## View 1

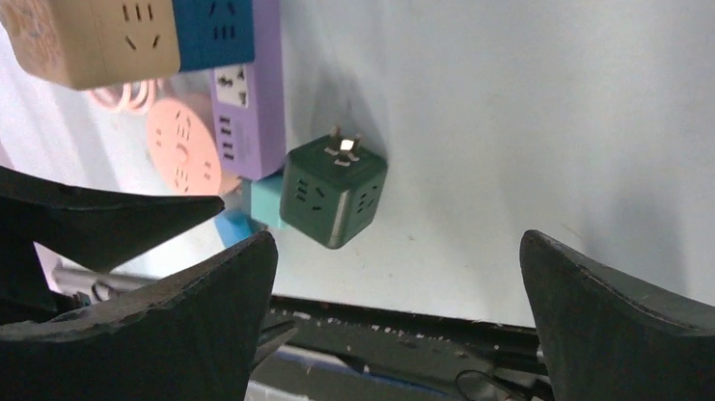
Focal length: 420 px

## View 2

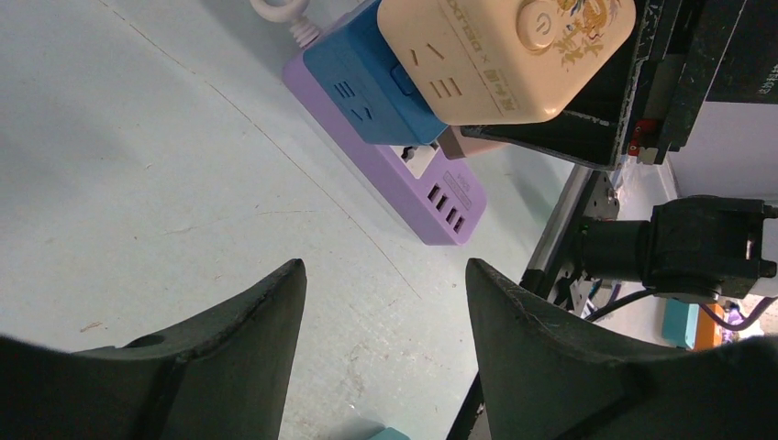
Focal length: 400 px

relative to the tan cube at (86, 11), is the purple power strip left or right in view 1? Right
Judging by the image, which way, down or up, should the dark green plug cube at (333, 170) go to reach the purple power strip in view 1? Up
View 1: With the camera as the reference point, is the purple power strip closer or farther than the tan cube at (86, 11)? Farther
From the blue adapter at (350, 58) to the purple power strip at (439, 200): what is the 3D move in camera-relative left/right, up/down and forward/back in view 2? 4.9 cm to the right, 5.7 cm down and 9.0 cm forward
